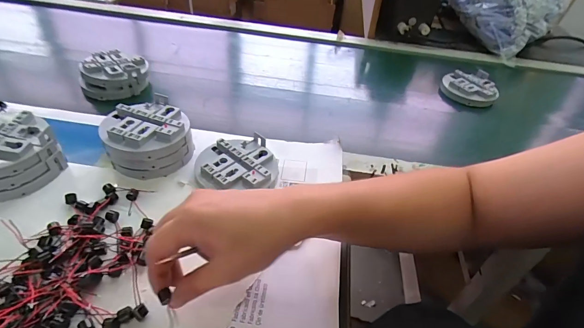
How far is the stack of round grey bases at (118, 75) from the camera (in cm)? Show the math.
Opposite edges: (79, 75), (149, 75)
Physical size ≈ 11.6 cm
Apparent size = 149 - 79 = 70 px
Focal length ≈ 340 px
Depth = focal length × physical size / apparent size = 340 × 11.6 / 70 = 56.3 cm
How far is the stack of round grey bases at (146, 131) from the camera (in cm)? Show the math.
Opposite edges: (104, 148), (190, 123)
Physical size ≈ 11.5 cm
Apparent size = √((190 - 104)² + (148 - 123)²) = 90 px
Depth = focal length × physical size / apparent size = 340 × 11.5 / 90 = 43.4 cm
